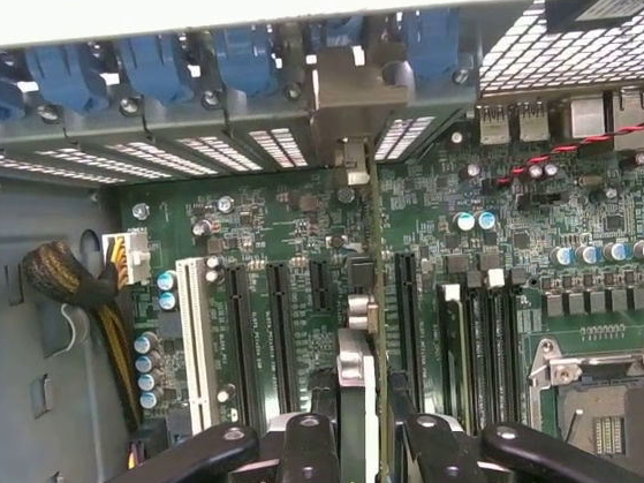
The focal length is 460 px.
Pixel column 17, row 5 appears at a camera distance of 70 mm.
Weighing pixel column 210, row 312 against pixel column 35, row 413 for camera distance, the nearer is pixel column 35, row 413.
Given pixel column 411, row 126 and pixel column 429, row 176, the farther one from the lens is pixel column 429, row 176.
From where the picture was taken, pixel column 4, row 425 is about 151 mm away.
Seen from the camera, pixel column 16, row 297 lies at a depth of 161 mm.
